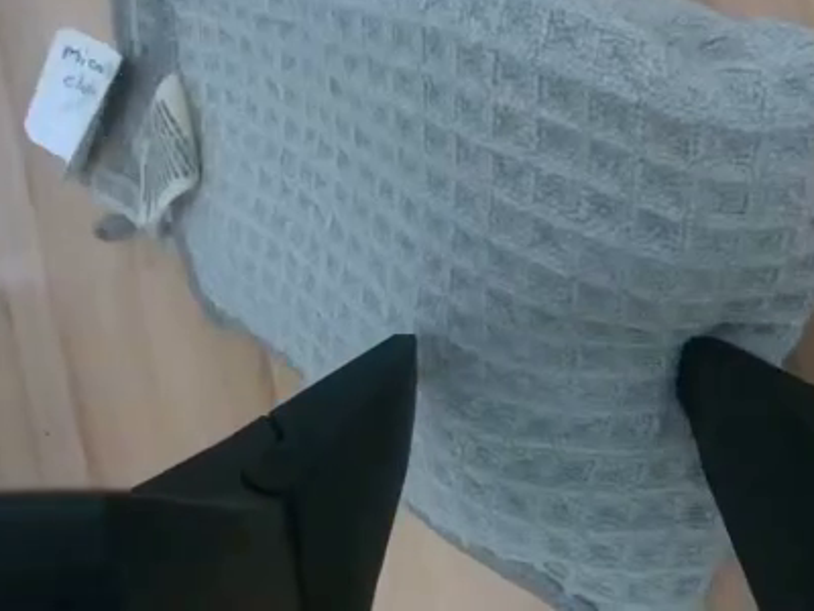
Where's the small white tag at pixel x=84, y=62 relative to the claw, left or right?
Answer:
left
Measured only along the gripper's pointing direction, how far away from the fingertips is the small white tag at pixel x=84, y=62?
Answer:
108 mm
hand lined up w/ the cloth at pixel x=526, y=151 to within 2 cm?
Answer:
no
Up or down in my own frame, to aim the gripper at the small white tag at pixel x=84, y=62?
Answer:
up
